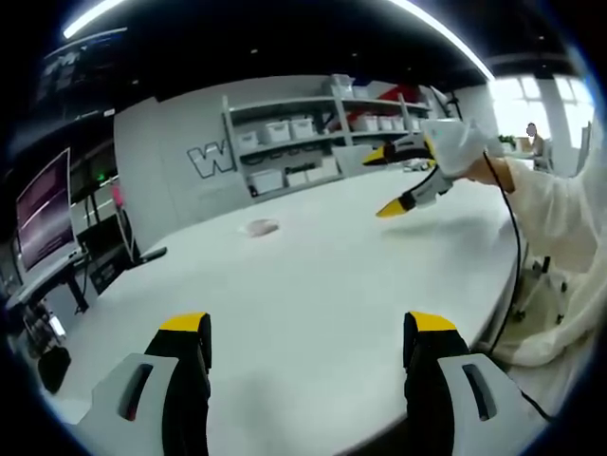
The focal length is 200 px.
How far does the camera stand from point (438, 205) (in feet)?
1.268

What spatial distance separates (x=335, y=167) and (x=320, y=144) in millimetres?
720

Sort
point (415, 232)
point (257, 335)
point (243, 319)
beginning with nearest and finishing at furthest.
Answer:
point (257, 335) < point (243, 319) < point (415, 232)

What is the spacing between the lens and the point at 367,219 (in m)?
0.409

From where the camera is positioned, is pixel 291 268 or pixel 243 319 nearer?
pixel 243 319

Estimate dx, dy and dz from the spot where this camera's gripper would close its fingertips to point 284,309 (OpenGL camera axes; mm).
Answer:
(-21, -33, -72)

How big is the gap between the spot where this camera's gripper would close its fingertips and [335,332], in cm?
5.2

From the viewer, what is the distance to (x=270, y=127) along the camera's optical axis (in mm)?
2126

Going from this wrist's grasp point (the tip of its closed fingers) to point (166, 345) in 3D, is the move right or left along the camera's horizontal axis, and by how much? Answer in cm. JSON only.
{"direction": "left", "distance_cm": 6.1}

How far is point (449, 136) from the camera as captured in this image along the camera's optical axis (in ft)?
0.553

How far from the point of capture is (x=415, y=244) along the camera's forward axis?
0.254 meters

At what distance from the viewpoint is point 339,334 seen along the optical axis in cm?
14.6

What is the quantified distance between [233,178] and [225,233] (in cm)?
96.5

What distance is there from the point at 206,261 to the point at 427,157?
45.9 cm

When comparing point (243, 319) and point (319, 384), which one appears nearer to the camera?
point (319, 384)

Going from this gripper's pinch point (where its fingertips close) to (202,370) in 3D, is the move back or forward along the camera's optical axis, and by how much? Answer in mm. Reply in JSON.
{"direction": "back", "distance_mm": 63}

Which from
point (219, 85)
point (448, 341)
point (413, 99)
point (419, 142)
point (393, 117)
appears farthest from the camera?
point (413, 99)

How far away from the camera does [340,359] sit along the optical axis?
122 mm

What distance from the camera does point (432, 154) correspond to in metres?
0.196

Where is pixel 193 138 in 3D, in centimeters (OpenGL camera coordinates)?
(-159.0, 125.9, -229.2)

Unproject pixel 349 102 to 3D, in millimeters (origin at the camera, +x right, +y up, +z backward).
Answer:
(665, 1942, -2618)

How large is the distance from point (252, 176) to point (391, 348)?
2561mm

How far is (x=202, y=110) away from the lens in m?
2.279

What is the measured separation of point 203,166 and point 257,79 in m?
1.677

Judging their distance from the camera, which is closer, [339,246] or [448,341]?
[448,341]

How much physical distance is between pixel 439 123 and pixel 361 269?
20.5cm

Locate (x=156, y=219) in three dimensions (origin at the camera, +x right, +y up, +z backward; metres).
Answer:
(-2.009, 0.110, -2.137)
